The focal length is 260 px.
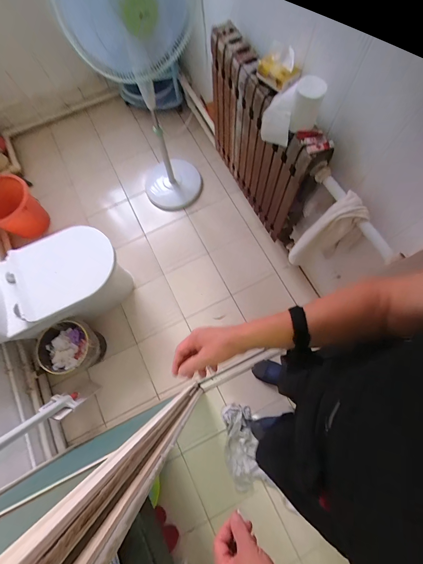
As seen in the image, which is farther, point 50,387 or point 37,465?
point 50,387

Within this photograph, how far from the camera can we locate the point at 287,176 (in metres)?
1.000

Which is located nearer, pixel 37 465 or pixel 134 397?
pixel 37 465

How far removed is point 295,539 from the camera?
1106 mm

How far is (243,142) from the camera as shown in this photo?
113.9 cm

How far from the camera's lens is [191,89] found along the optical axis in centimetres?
170.0

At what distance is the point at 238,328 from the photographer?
462mm

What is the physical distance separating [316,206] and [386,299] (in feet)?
2.162

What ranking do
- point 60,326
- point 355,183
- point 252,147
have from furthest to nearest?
point 60,326 > point 252,147 > point 355,183

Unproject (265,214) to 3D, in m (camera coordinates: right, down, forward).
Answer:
(0.283, -0.357, 1.346)

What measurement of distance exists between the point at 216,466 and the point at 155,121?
1741 millimetres

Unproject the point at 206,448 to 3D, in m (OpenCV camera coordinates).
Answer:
(-0.026, 0.824, 1.266)

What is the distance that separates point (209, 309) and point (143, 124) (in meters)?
1.423

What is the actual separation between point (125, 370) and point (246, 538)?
110.1cm

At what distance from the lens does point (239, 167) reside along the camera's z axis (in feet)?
4.375

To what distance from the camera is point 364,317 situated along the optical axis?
0.410 meters

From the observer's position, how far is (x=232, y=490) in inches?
46.96

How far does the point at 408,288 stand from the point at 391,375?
0.137 m

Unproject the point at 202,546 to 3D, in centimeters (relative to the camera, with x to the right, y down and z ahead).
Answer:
(-3.7, 115.9, 112.2)

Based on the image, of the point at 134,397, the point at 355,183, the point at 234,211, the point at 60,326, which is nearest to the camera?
the point at 355,183

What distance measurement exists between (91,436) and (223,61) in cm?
176.2

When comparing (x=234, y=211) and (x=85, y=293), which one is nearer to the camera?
(x=85, y=293)

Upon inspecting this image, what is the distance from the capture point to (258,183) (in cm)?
126.6
